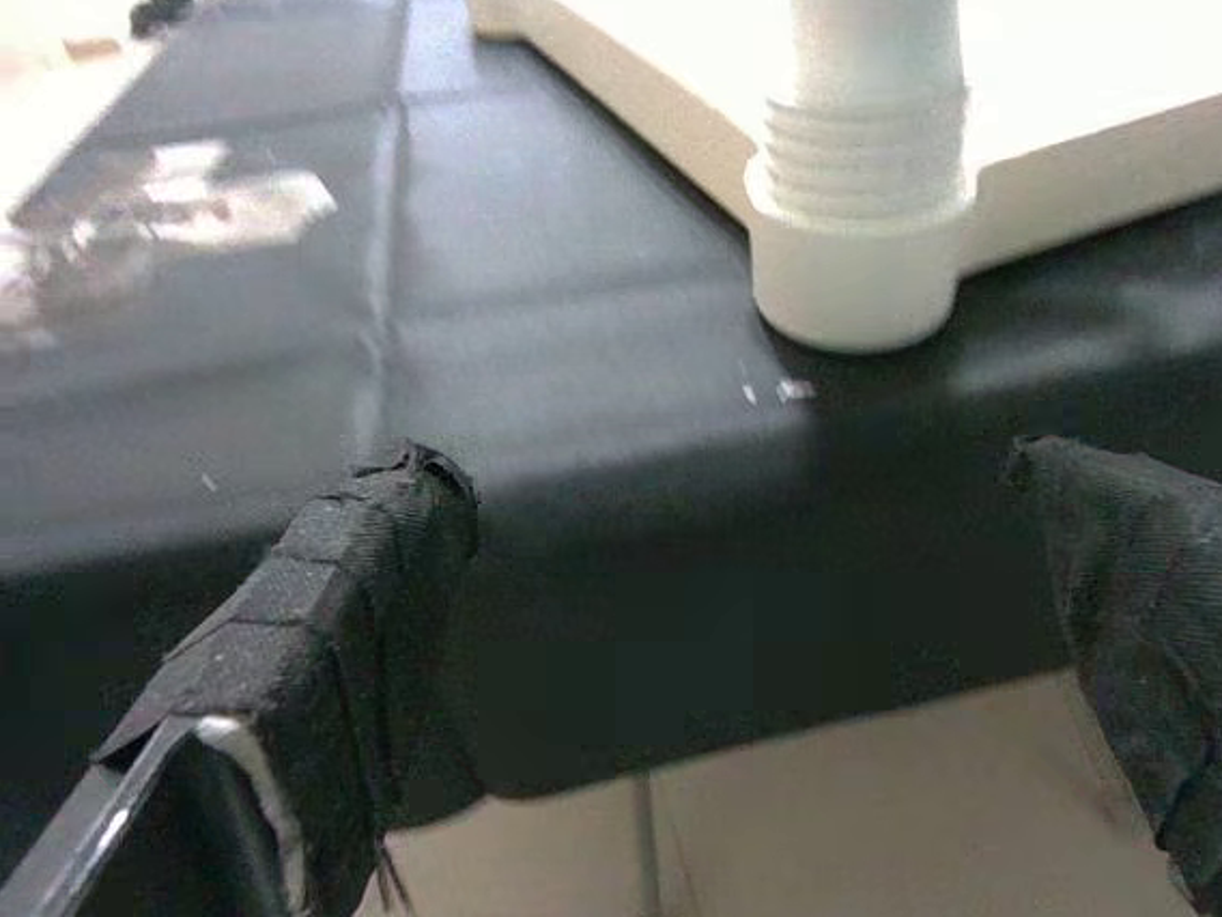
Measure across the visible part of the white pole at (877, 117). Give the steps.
Physical span ≈ 4.2 cm
Opposite edges: (766, 117), (964, 117)
Span in the image = 964 - 766 = 198 px
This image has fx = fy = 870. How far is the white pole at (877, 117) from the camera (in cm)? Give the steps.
Distance = focal length * physical span / span in the image = 870 * 4.2 / 198 = 18.5 cm
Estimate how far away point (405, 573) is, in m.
0.08
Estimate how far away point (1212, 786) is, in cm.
6.8
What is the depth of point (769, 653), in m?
0.20
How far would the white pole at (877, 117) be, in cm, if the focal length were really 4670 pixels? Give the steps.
Distance = focal length * physical span / span in the image = 4670 * 4.2 / 198 = 99.1 cm
